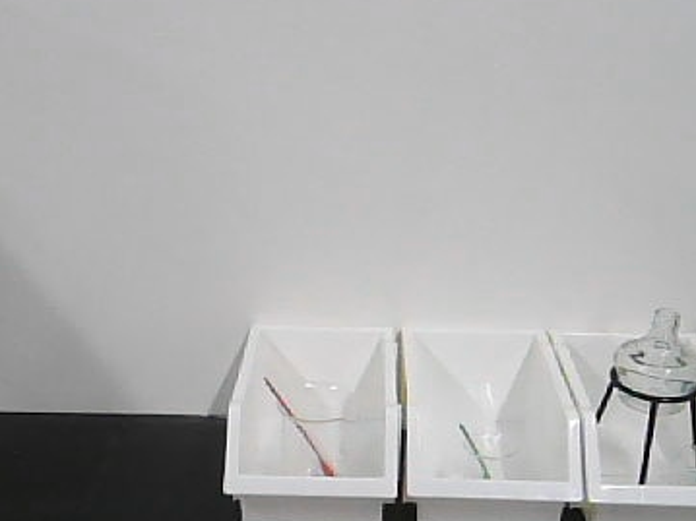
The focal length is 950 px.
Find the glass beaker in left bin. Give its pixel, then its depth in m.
(315, 411), 1.041 m
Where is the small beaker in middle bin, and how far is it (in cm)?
(481, 450), 97.9 cm
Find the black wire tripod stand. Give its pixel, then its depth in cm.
(693, 398), 94.5 cm
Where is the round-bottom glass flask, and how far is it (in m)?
(656, 370), 0.901 m
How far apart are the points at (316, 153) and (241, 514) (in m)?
0.363
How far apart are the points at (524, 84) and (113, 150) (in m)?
0.411
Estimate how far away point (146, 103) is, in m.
0.937
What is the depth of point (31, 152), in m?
0.968
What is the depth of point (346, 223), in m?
0.984
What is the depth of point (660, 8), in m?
0.891
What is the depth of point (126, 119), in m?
0.945
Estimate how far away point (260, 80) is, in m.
0.926
